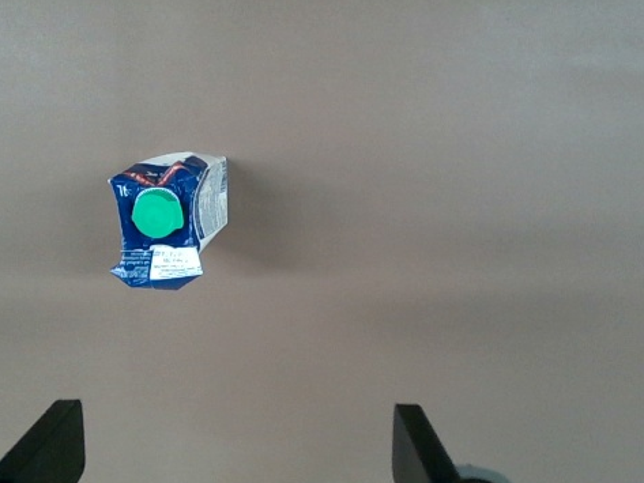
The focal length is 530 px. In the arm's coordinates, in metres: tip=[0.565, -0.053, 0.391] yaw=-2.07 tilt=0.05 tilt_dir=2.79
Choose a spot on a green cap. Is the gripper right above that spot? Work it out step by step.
Green cap: pixel (158, 215)
Where the gripper would land: (261, 220)
Error right in the image ≈ -0.065 m
Error up in the image ≈ 0.035 m
Image right, in the arm's axes = (cos(yaw), sin(yaw)) = (cos(-2.07), sin(-2.07)) = (-0.479, -0.878)
Image up, in the arm's axes = (-sin(yaw), cos(yaw)) = (0.878, -0.479)
Move = error right × image right + error up × image up = -0.065 × (-0.479, -0.878) + 0.035 × (0.878, -0.479) = (0.062, 0.040) m
Target = tip + move = (0.565, -0.053) + (0.062, 0.040) = (0.627, -0.013) m
Distance to move = √(0.062² + 0.040²) = 0.074 m
Lined up (within 0.02 m)? 0.074 ≥ 0.02, so no
